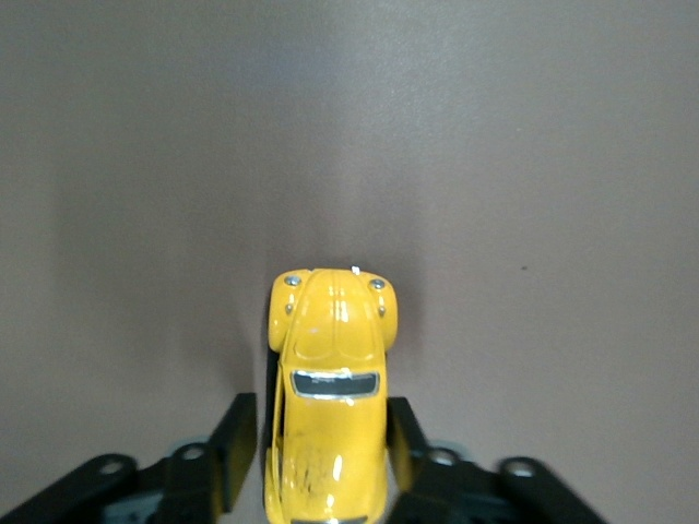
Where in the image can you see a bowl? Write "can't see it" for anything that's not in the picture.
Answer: can't see it
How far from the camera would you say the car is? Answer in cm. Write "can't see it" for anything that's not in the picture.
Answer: 13.1cm
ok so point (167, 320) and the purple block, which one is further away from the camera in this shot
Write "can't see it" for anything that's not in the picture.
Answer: can't see it
